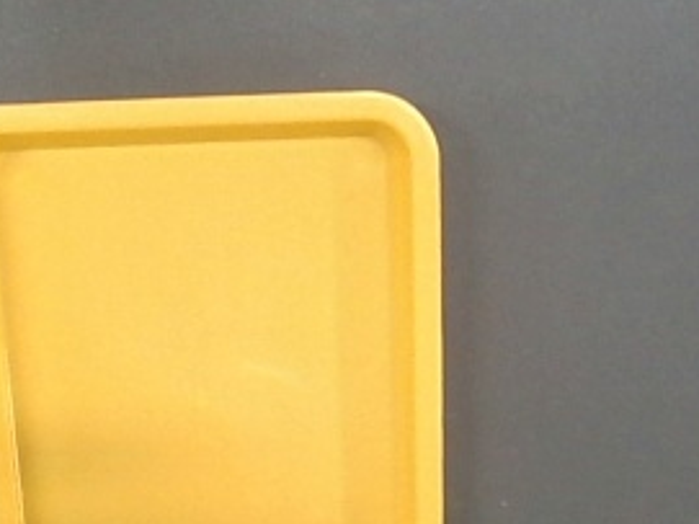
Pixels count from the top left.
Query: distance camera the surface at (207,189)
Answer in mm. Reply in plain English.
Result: Along the camera's viewing axis, the surface at (207,189) is 546 mm out.
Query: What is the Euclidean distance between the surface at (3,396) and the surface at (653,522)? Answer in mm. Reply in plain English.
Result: The surface at (3,396) and the surface at (653,522) are 383 mm apart.
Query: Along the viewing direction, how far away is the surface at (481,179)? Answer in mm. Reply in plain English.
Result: The distance between the camera and the surface at (481,179) comes out to 557 mm.
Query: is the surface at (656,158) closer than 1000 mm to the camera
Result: yes
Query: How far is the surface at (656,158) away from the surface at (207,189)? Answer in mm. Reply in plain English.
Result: A straight line from the surface at (656,158) to the surface at (207,189) would be 245 mm long.
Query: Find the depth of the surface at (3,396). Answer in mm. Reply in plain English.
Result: From the viewpoint of this photo, the surface at (3,396) is 547 mm away.
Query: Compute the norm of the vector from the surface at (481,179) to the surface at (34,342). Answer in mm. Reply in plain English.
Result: The distance separating the surface at (481,179) and the surface at (34,342) is roughly 264 mm.
